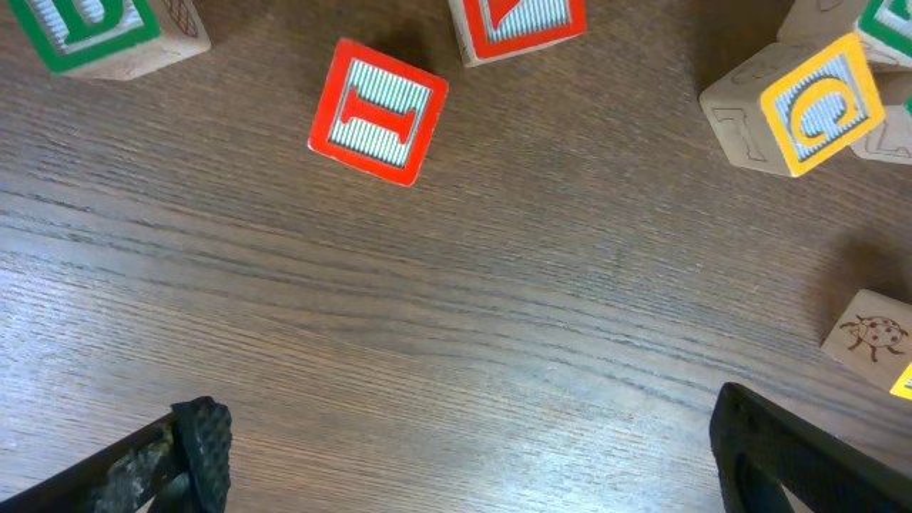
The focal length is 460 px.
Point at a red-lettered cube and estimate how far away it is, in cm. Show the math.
Pixel: (381, 101)
Opposite edges: (324, 93), (432, 134)
Apparent size = sqrt((432 - 324)^2 + (134 - 93)^2) = 116 px
Actual size: about 3.0 cm
Depth = focal length * actual size / apparent size = 460 * 3.0 / 116 = 11.9 cm
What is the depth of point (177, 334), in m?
0.171
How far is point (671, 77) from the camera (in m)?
0.155
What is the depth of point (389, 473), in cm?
19.9
